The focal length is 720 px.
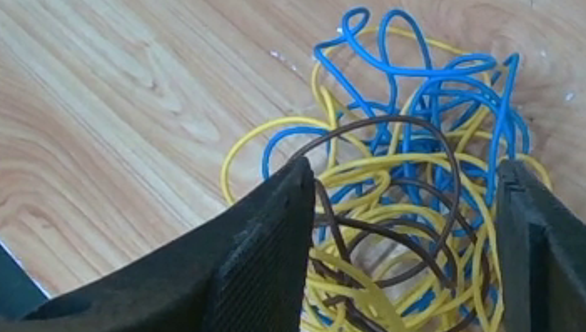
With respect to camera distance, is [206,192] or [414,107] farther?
[206,192]

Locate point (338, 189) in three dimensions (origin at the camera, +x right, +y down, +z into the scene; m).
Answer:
(0.015, 0.007, 0.233)

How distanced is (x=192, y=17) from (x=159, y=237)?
0.271ft

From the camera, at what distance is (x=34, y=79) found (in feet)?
1.001

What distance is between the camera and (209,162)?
0.267m

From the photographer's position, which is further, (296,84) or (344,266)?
(296,84)

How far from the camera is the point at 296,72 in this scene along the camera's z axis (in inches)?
10.25

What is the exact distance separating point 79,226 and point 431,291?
0.134m

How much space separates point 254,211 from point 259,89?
15.1 cm

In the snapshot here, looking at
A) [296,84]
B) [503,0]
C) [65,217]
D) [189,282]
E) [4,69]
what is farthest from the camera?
[4,69]

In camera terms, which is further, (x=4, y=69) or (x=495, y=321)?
(x=4, y=69)

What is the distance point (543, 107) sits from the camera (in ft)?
0.730

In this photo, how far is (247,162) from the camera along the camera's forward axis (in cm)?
26.2

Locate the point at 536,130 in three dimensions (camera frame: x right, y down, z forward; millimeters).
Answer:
(78, -11, 222)

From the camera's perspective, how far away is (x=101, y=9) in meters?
0.299

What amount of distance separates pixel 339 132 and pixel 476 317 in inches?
2.90

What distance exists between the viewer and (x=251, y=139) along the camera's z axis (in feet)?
0.861

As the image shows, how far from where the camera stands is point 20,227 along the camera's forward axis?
0.963ft

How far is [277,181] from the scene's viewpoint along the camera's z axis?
5.29 inches

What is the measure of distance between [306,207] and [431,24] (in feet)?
0.452

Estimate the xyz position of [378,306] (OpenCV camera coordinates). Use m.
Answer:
(0.026, 0.041, 0.215)

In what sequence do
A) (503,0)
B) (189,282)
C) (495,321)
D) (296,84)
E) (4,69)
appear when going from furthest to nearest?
1. (4,69)
2. (296,84)
3. (503,0)
4. (495,321)
5. (189,282)

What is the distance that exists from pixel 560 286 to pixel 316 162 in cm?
17.1
